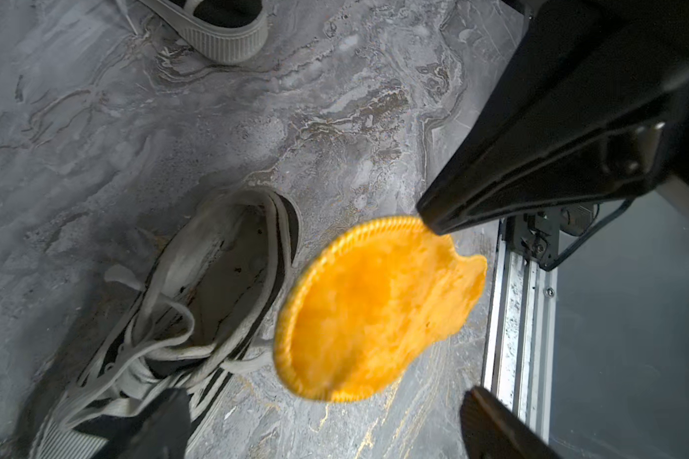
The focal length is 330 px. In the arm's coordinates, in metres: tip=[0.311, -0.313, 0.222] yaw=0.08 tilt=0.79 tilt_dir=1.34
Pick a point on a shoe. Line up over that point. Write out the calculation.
Shoe: pixel (221, 272)
Spot straight below the gripper: (308, 390)
Gap right in the image ≈ -0.034 m
Gap up in the image ≈ 0.058 m
Image right, in the arm's axes = (cos(yaw), sin(yaw)) = (cos(0.08), sin(0.08)) = (0.997, 0.080)
Image up, in the arm's axes = (-sin(yaw), cos(yaw)) = (-0.080, 0.997)
Move = gap right × image right + gap up × image up = -0.034 × (0.997, 0.080) + 0.058 × (-0.080, 0.997) = (-0.039, 0.055) m
Target = tip + move = (0.311, -0.313) + (-0.039, 0.055) = (0.272, -0.258) m
Length of the move = √((-0.039)² + 0.055²) = 0.067 m
Lined up before moving (within 0.02 m)? 0.067 ≥ 0.02, so no
